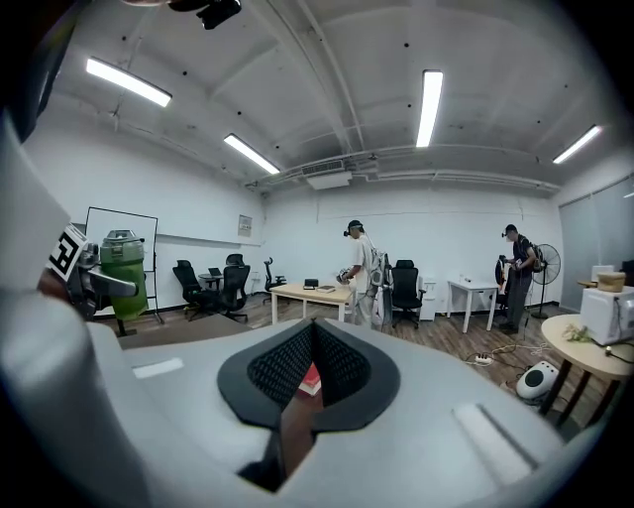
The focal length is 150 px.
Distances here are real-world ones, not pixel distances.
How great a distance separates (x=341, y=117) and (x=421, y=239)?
2806mm

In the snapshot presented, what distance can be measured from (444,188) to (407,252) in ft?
5.485

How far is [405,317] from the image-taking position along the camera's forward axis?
2548 mm

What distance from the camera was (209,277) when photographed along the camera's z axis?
102.27 inches

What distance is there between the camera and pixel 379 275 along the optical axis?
1678 mm

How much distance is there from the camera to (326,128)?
234.8 cm

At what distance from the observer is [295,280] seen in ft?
12.798

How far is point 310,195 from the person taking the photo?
388.4 cm

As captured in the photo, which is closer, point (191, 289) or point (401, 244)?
point (191, 289)

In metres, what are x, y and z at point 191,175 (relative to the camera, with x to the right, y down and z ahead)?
(-2.599, -1.511, 2.428)

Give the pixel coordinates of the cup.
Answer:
(124, 271)

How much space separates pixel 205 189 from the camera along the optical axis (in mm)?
2772

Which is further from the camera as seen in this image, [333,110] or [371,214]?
[371,214]

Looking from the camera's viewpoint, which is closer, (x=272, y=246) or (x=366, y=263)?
(x=366, y=263)

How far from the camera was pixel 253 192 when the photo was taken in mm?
4076

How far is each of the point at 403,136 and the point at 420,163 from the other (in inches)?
28.21

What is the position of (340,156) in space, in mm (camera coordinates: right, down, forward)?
(450, -1643, 2448)

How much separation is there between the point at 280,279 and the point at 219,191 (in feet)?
8.890
